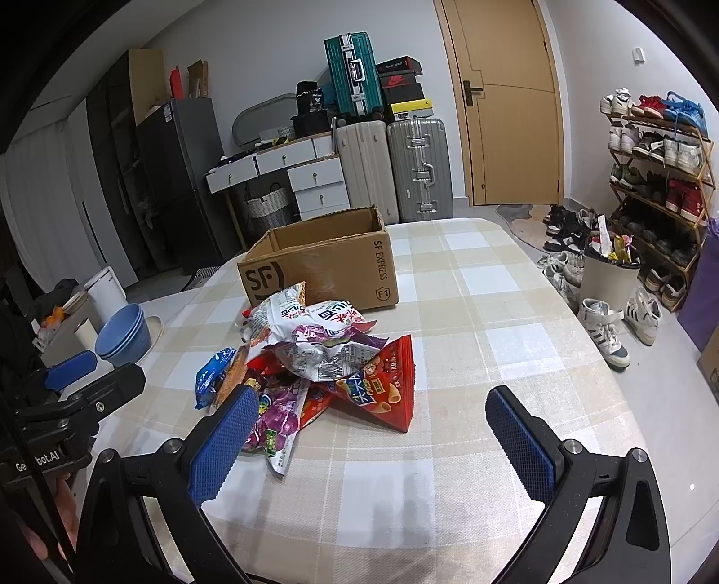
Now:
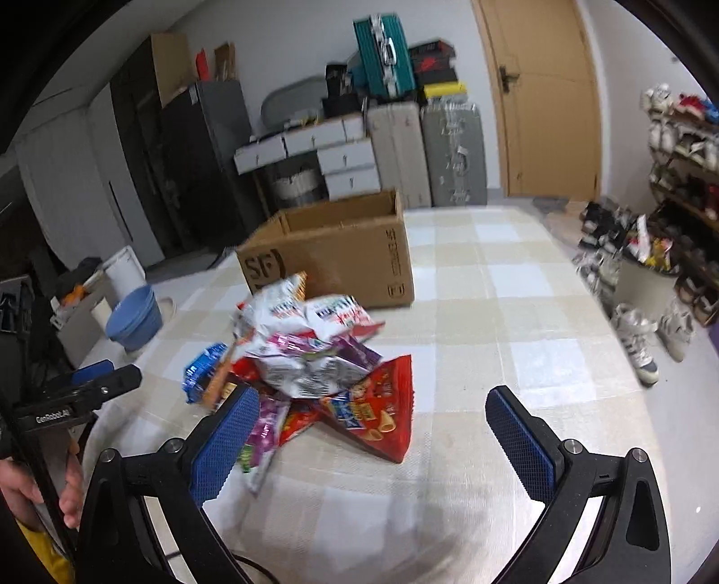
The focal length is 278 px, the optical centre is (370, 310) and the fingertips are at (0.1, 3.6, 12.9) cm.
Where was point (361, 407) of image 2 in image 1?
[372, 383]
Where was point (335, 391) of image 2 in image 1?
[348, 373]
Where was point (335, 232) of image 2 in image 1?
[328, 245]
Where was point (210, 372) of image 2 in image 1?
[221, 375]
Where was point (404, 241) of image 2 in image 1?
[389, 250]
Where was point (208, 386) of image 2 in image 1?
[221, 387]
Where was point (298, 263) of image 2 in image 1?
[294, 275]
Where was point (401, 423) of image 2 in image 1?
[406, 395]
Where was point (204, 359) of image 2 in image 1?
[214, 363]
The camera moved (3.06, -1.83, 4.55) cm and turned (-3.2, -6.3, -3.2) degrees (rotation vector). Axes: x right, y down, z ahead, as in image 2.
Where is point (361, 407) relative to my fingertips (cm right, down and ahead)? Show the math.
Match in image 1: (372, 383)
Lens distortion: small
Without the rotation = (372, 383) rotated by (3.2, 6.3, 3.2) degrees = (399, 368)
Disparity in y = 368 - 407 = -39 px
Pixels from centre = 368 - 310 = 58 px
Depth = (focal length × move down - pixels from centre × move ahead) / disparity = (278 × (-1.83) - 58 × 4.55) / (-39) = (-508.74 - 263.9) / (-39) = -772.64 / (-39) = 19.8 cm
Right of the camera ≈ -0.7 cm
Down from the camera ≈ 7.3 cm
Offset = (right, down, depth) - fingertips = (-0.7, 7.3, 19.8) - (0.1, 3.6, 12.9) = (-0.8, 3.7, 6.9) cm
Would the fingertips close on that exact spot? no
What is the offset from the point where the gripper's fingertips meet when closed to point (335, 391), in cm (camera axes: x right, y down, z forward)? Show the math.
Match in image 1: (348, 373)
Lens distortion: small
Without the rotation = (348, 373) rotated by (3.2, 6.3, 3.2) degrees = (376, 356)
Disparity in x = 376 - 335 = 41 px
Pixels from centre = 376 - 370 = 6 px
Depth = (focal length × move right - pixels from centre × move ahead) / disparity = (278 × 3.06 - 6 × 4.55) / 41 = (850.68 - 27.3) / 41 = 823.38 / 41 = 20.1 cm
Right of the camera ≈ -2.7 cm
Down from the camera ≈ 6.1 cm
Offset = (right, down, depth) - fingertips = (-2.7, 6.1, 20.1) - (0.1, 3.6, 12.9) = (-2.8, 2.5, 7.2) cm
Would the fingertips close on that exact spot? no
